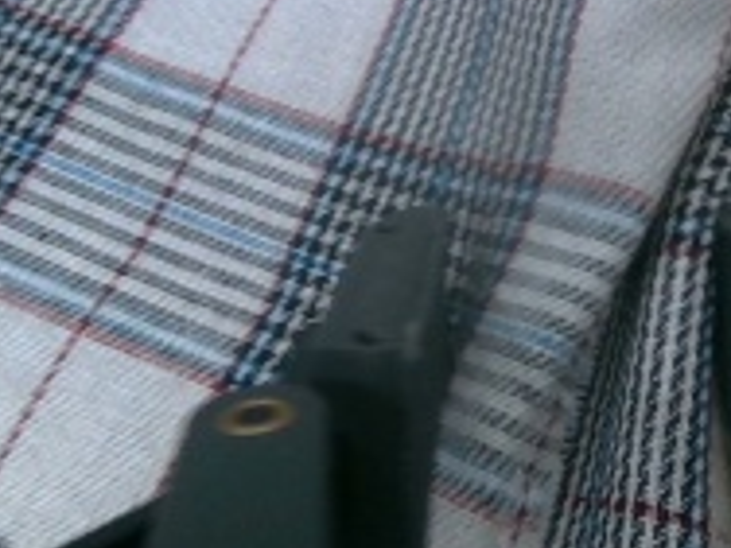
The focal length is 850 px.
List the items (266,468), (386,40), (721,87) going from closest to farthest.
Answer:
(266,468) → (721,87) → (386,40)

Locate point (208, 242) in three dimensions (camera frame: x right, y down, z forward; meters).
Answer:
(-0.018, -0.004, 0.104)

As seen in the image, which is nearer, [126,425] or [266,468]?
[266,468]

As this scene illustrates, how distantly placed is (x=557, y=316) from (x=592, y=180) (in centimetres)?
1.4

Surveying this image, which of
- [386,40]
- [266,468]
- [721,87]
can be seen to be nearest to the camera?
[266,468]

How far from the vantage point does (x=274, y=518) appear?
0.057 metres

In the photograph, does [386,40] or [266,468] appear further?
[386,40]

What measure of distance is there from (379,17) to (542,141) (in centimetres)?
3.5

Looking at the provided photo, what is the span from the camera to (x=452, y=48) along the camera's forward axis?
3.90 inches

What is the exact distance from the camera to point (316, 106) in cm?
10.6

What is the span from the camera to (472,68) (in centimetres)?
9.6

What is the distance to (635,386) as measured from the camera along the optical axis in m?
0.078

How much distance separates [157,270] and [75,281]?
0.40 inches

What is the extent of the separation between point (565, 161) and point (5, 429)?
0.220 feet

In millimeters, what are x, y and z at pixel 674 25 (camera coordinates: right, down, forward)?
(31, -25, 79)

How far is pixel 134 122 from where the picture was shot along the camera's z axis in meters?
0.113

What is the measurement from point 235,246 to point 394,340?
3.7 cm

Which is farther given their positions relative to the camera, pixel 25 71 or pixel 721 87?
pixel 25 71

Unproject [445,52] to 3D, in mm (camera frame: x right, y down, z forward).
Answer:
(10, -27, 100)

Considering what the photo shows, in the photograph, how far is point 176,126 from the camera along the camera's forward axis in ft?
0.364

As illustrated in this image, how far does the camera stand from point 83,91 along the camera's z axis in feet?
0.386

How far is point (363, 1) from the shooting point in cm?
11.1

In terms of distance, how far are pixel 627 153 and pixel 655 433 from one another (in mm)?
27
